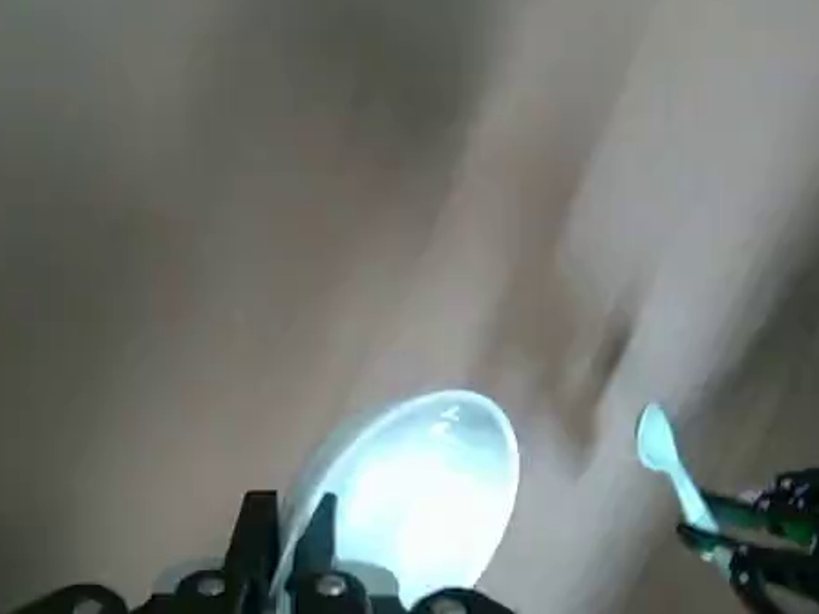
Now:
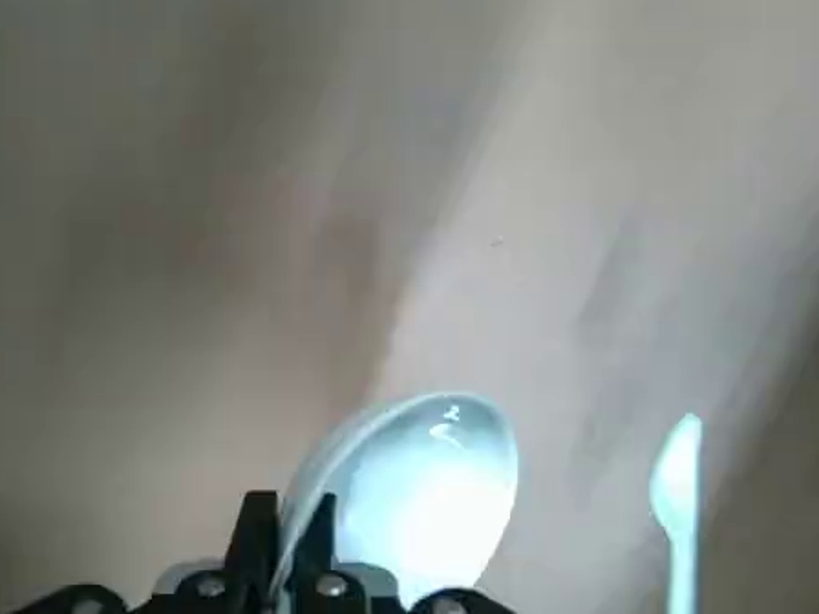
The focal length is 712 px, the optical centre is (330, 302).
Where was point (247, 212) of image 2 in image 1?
[192, 169]
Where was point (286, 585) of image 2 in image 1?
on the gripper
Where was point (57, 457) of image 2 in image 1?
[15, 414]
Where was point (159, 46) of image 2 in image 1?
[95, 3]
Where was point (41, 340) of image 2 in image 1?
out of view
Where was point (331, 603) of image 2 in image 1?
on the gripper
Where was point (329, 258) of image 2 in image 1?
[278, 214]
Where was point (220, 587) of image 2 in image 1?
on the gripper
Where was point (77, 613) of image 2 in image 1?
on the gripper
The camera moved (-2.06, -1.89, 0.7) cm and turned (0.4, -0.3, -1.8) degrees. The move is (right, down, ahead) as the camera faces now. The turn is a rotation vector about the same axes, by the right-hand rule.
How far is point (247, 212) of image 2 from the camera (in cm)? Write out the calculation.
Same point in image 1: (192, 169)
Lens distortion: small
Corrected for the turn = (192, 169) rotated by (-0.4, 0.3, 1.8) degrees = (200, 170)
Disparity in x = 200 - 247 = -47 px
Pixels from centre = 200 - 330 = -130 px
Depth = (focal length * move right - pixels from centre * move ahead) / disparity = (712 * (-2.06) - (-130) * 0.7) / (-47) = (-1466.72 - (-91)) / (-47) = -1375.72 / (-47) = 29.3 cm
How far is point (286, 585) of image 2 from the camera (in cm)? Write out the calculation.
Same point in image 1: it moves with the camera, so can't triangulate
Depth by eye ~ 13.5 cm
